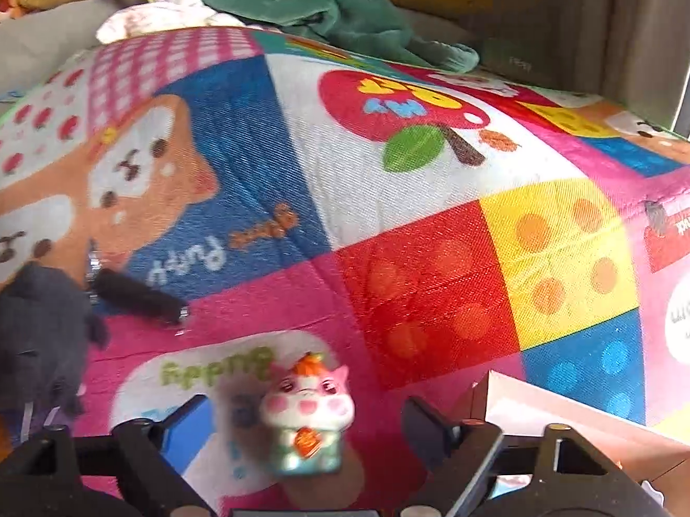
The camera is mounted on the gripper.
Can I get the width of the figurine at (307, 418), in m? 0.050 metres, roughly.
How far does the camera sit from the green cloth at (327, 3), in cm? It's about 51.7 centimetres away.
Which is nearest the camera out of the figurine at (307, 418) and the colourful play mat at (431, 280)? The figurine is nearer.
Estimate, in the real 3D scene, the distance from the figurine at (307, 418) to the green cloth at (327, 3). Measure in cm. That's roughly 66.5 centimetres.
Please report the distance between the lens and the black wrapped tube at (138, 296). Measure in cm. Maybe 25.3 centimetres.
